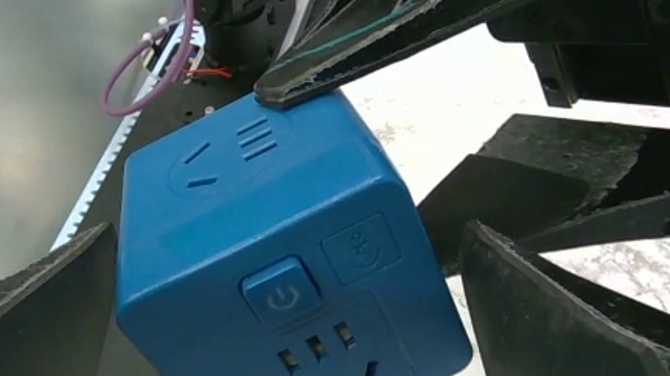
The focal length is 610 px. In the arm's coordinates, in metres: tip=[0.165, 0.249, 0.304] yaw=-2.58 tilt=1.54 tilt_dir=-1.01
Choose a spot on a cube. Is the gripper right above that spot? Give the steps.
Cube: at (283, 283)
Going straight down, the gripper lands at: (287, 244)
Offset right in the picture ≈ 0.000 m
Offset up in the picture ≈ -0.025 m
Picture right, in the arm's axes = (cos(yaw), sin(yaw)) = (cos(-2.58), sin(-2.58)) = (-0.846, -0.533)
Picture up, in the arm's axes = (-sin(yaw), cos(yaw)) = (0.533, -0.846)
Move = offset right · picture right + offset up · picture up = 0.000 · (-0.846, -0.533) + (-0.025) · (0.533, -0.846) = (-0.013, 0.021) m
New position = tip + move = (0.165, 0.249) + (-0.013, 0.021) = (0.152, 0.270) m
Distance to move = √((-0.013)² + 0.021²) = 0.025 m
Lined up (within 0.02 m)? 0.025 ≥ 0.02, so no
